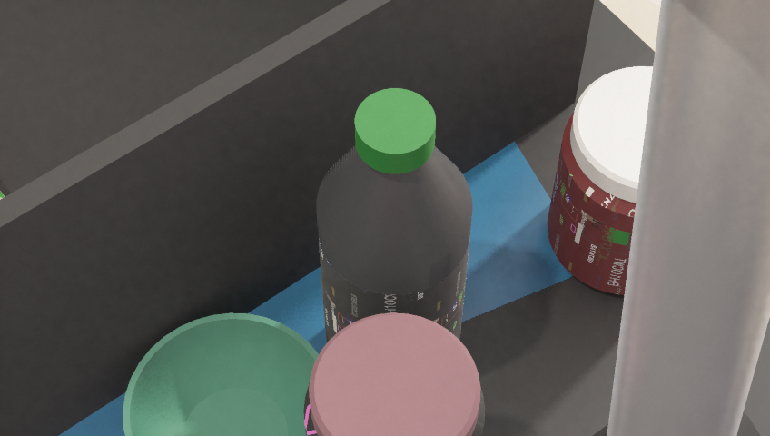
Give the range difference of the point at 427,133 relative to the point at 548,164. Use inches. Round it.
Looks like -9 in.
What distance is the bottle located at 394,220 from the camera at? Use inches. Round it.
Depth: 21 in.
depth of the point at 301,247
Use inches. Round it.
I'd say 26 in.
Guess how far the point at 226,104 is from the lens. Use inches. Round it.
The camera is 21 in from the point at 226,104.
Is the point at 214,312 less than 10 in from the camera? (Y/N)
N
